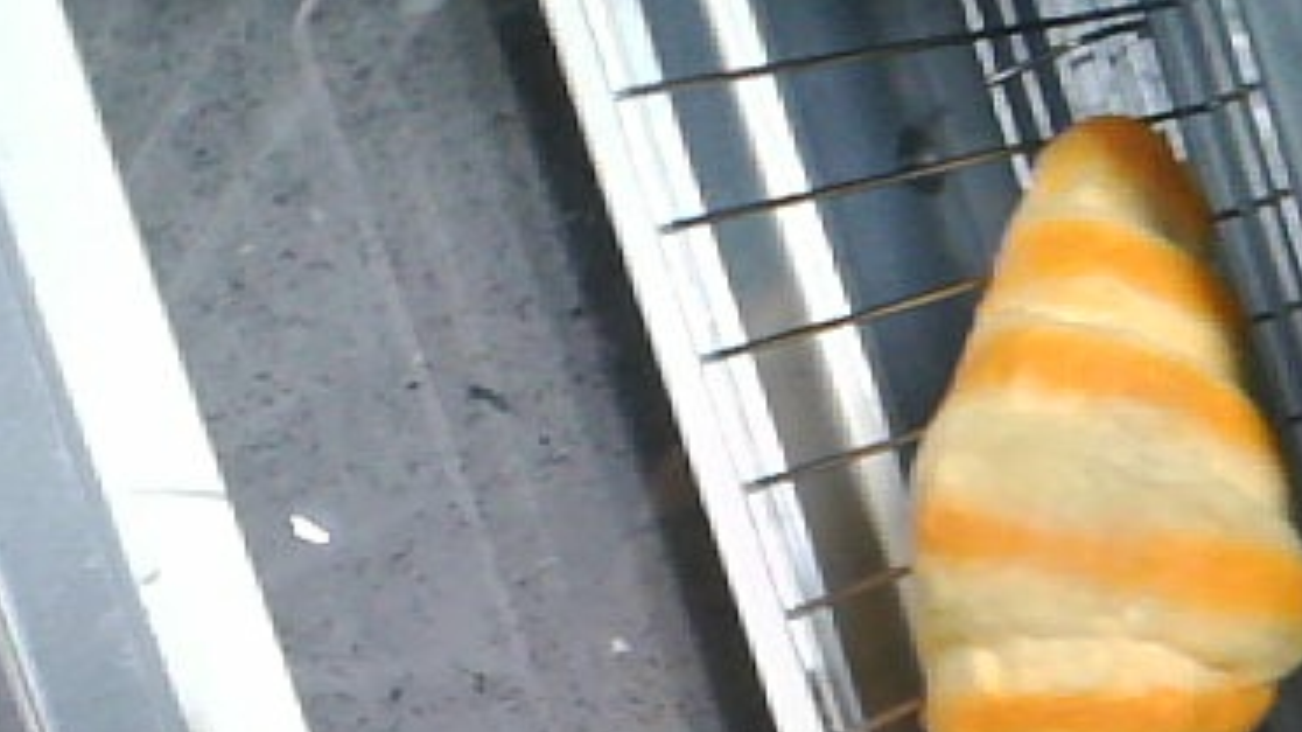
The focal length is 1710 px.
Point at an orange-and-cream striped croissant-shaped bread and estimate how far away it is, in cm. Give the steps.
Pixel: (1114, 579)
Endpoints: (914, 575), (1286, 507)
Size in the image = √((1286 − 914)² + (575 − 507)²) = 378 px
Physical size ≈ 6.8 cm
Distance from the camera = focal length × physical size / size in the image = 1710 × 6.8 / 378 = 30.8 cm
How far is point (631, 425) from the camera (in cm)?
37.4
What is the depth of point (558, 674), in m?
0.351
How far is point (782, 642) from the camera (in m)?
0.345
